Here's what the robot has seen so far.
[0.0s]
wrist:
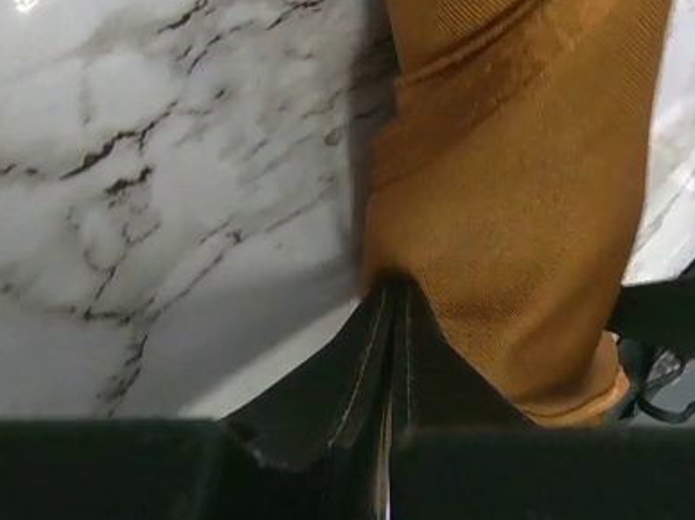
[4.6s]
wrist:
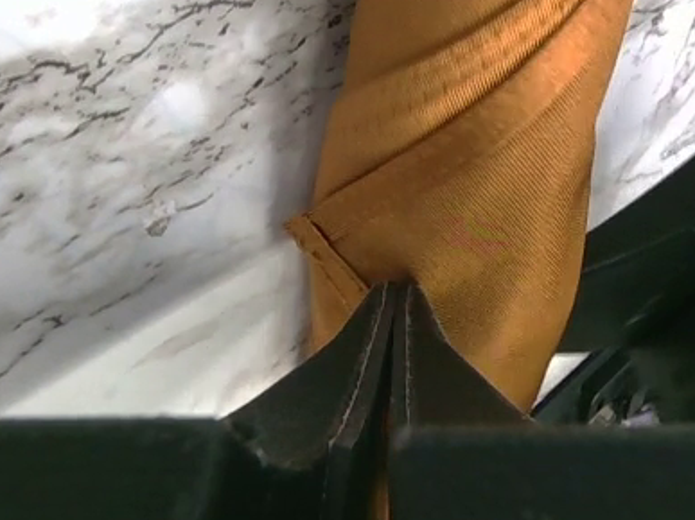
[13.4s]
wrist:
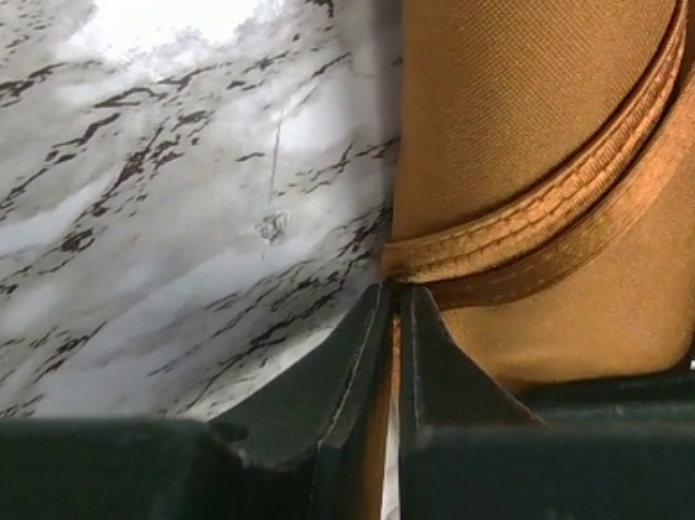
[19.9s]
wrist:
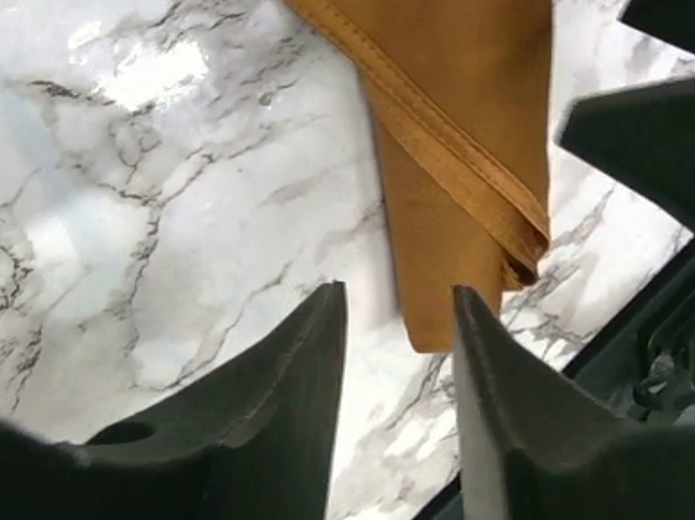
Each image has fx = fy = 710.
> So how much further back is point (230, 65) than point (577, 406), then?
approx. 11.7 centimeters
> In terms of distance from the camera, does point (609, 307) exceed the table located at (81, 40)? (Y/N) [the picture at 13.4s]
Y
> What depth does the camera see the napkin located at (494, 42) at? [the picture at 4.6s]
approx. 11.9 centimeters
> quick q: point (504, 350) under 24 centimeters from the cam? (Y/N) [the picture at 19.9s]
Y
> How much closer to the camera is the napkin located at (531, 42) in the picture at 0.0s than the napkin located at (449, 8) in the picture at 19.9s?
9.6 centimeters
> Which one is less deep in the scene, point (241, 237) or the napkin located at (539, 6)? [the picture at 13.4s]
the napkin located at (539, 6)
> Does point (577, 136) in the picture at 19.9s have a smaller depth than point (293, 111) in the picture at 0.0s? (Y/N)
N
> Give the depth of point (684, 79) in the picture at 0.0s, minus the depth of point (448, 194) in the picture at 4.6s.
7.9 centimeters
